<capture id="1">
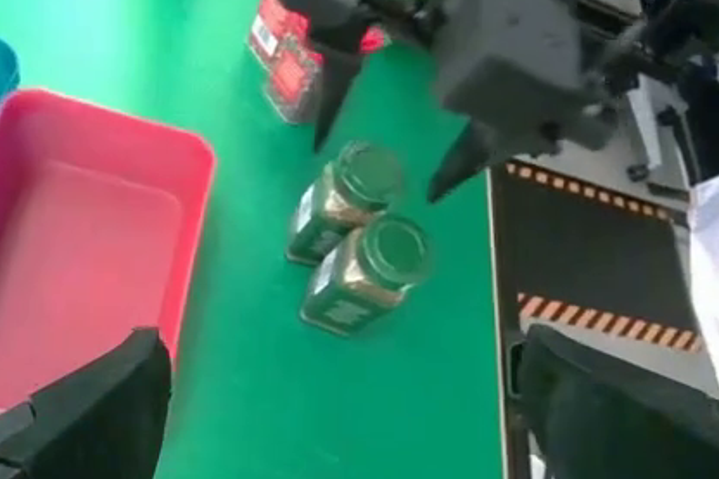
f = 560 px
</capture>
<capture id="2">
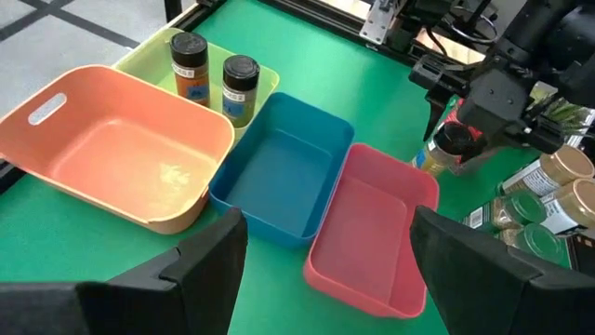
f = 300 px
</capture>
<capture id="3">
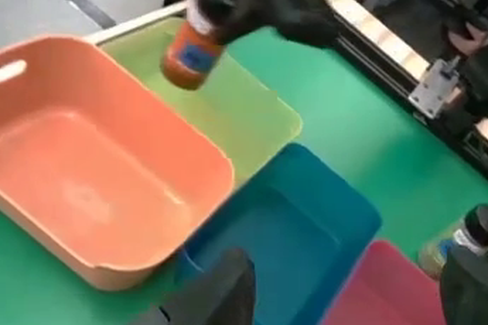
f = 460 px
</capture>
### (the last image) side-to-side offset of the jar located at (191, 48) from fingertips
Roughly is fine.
left 11 centimeters

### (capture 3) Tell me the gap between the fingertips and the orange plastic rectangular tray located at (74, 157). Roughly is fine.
~38 centimeters

